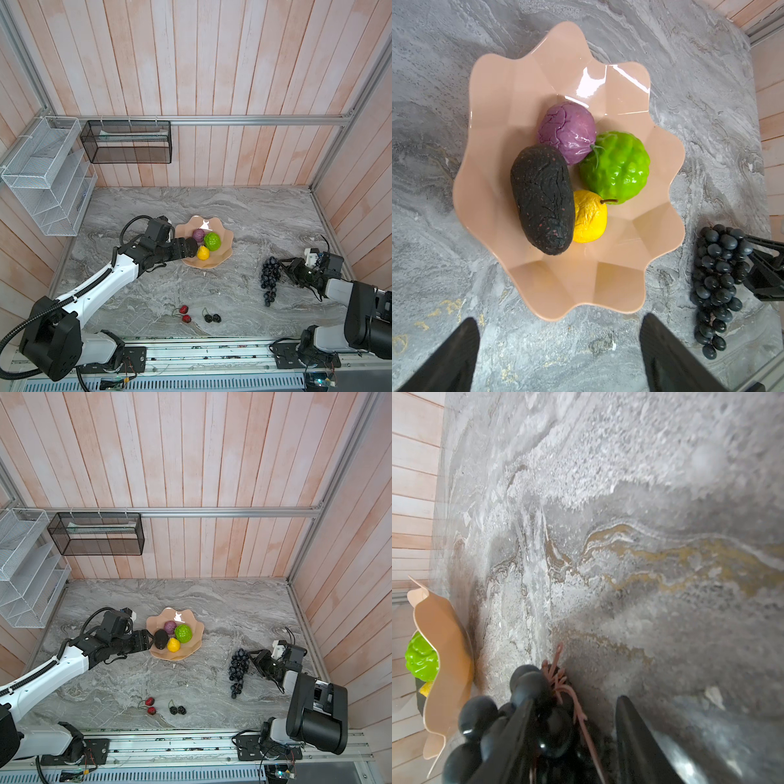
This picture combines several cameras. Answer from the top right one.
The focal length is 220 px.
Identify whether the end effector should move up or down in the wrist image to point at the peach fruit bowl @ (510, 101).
Nudge it up.
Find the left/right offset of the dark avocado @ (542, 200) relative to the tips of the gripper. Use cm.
Maybe 1.1 centimetres to the left.
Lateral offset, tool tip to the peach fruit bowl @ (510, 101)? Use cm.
4.1 centimetres to the left, more or less.
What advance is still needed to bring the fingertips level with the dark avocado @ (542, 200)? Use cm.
Around 9.6 centimetres to go.
